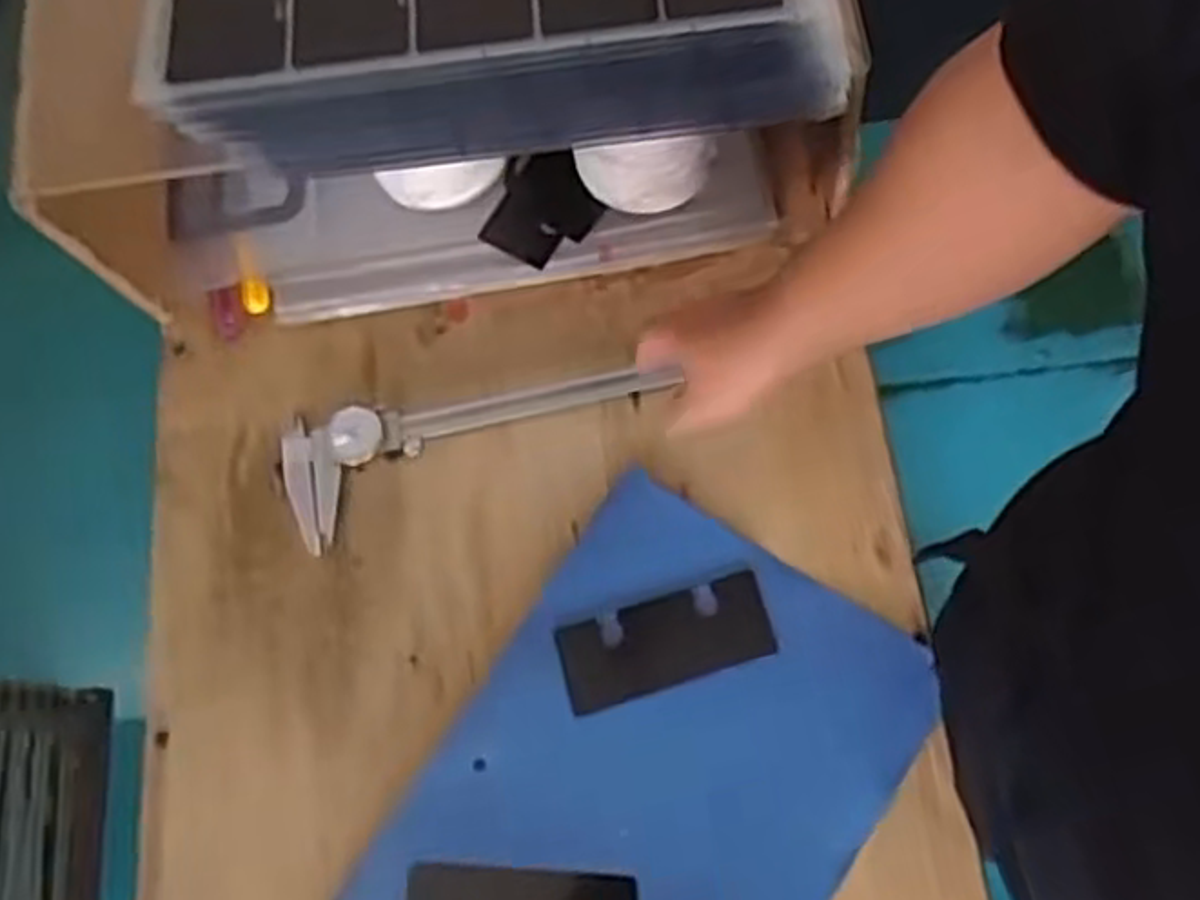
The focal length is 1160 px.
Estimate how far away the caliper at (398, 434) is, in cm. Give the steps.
Endpoints: (303, 544), (669, 370)
Real size ≈ 26.9 cm
Size in pixels = √((669 - 303)² + (544 - 370)²) = 405 px
Depth = focal length · real size / size in pixels = 1160 · 26.9 / 405 = 77.0 cm
